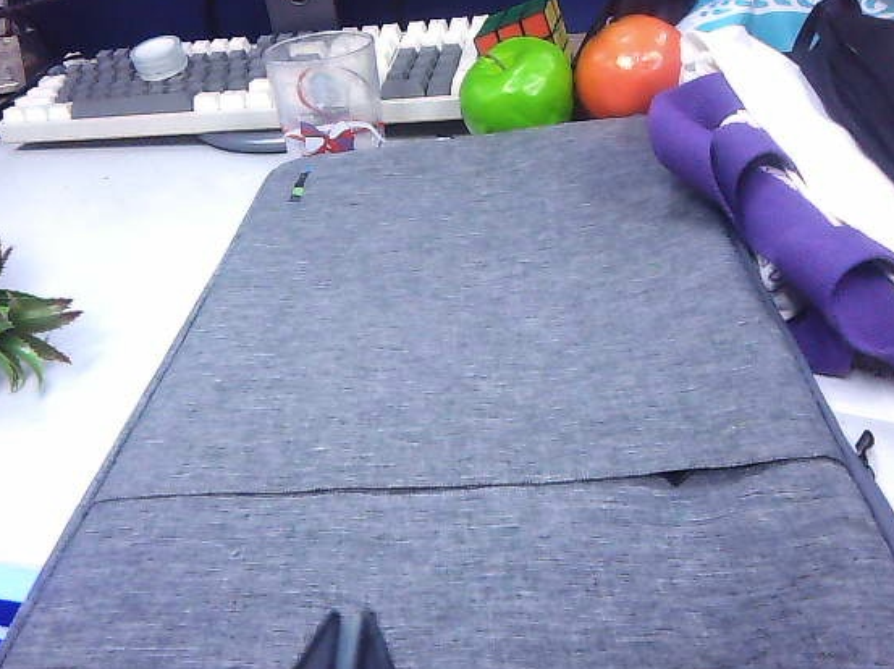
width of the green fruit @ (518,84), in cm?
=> 8.0 centimeters.
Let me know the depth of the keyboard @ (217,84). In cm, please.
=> 65.8 centimeters.
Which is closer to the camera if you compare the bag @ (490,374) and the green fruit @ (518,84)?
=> The bag.
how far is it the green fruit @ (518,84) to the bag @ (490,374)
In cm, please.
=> 27.2 centimeters.
